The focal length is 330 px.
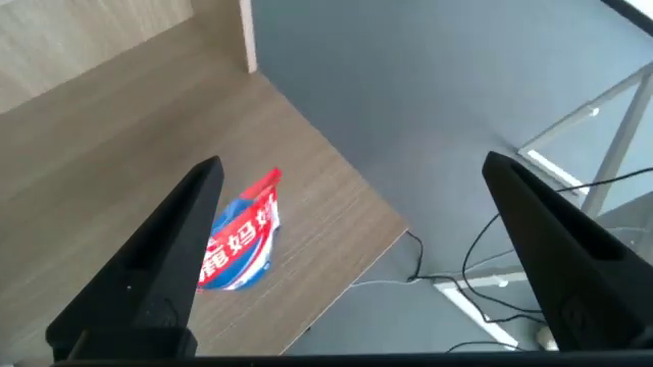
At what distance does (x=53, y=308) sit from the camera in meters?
0.379

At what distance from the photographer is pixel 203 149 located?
1.559 ft

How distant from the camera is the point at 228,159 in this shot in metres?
0.478

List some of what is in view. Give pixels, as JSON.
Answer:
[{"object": "pouch", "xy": [240, 245]}, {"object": "cable", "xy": [490, 258]}]
